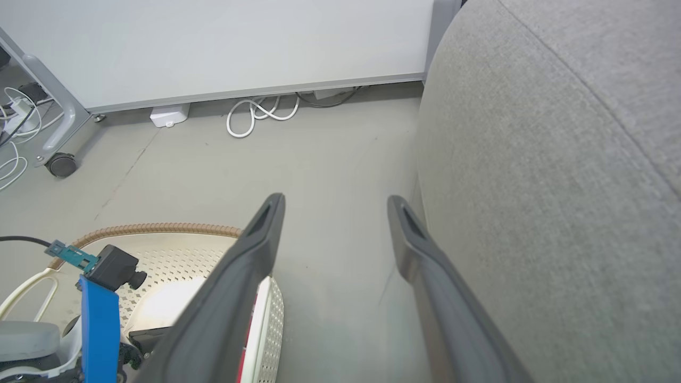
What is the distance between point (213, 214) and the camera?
1.715 feet

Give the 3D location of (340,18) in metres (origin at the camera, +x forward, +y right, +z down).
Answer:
(0.519, 0.005, -0.346)

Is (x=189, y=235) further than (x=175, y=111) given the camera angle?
No

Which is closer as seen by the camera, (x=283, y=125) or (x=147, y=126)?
(x=283, y=125)

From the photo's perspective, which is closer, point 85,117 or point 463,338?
point 463,338

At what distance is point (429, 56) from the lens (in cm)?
57.7

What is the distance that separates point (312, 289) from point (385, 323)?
12.2cm

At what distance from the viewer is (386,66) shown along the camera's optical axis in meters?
0.597

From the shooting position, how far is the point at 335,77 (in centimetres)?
62.2

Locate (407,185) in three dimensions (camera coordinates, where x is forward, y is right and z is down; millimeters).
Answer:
(512, 136, -7)

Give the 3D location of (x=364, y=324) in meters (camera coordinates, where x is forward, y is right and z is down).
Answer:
(0.371, 0.037, 0.195)

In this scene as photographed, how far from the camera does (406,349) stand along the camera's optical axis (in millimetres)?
344

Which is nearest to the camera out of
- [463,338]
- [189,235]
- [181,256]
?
[463,338]

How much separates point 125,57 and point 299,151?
1.508 feet

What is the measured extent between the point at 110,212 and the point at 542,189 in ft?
2.433

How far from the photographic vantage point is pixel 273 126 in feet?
2.194

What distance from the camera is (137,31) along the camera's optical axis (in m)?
0.535

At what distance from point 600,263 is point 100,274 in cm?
32.3

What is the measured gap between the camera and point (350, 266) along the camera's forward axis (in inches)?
16.79

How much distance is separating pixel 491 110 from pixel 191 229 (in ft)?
1.097

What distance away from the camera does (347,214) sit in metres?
0.488

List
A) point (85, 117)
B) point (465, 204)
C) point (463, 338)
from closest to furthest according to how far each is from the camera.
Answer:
1. point (463, 338)
2. point (465, 204)
3. point (85, 117)

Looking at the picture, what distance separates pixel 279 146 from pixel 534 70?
539 millimetres
